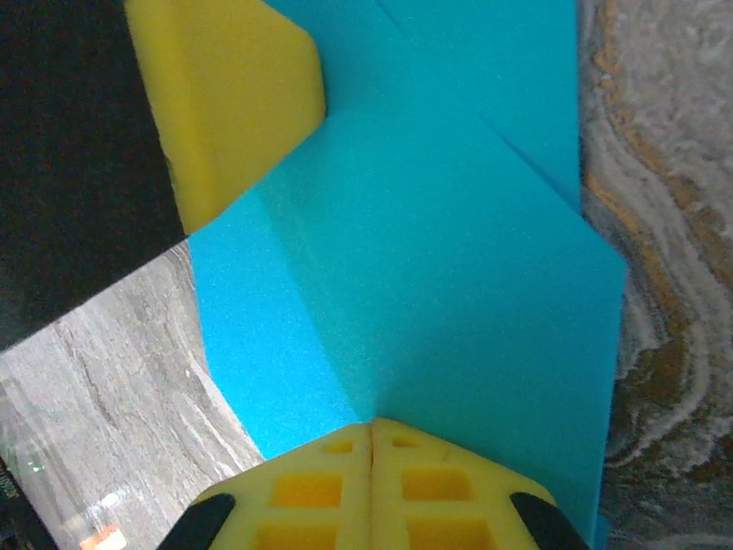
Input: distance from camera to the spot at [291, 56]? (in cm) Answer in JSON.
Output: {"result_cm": 6.9}
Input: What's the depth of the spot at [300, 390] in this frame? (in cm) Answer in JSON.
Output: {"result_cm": 10.3}
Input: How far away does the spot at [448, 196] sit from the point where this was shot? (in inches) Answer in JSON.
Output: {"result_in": 2.8}
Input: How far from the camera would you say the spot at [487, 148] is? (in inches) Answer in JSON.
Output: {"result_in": 2.6}
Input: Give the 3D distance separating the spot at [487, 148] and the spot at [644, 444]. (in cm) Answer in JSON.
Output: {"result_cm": 4.8}
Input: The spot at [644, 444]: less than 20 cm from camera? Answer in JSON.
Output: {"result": true}
